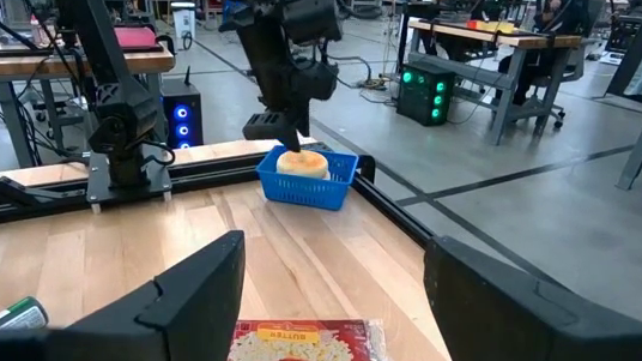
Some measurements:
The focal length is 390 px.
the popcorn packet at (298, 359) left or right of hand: Left
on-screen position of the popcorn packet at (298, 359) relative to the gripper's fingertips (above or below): Below
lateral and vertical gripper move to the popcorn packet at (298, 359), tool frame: Left: 0.013 meters, down: 0.232 meters
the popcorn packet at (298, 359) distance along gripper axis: 0.190 meters
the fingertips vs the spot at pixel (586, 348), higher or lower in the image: Higher
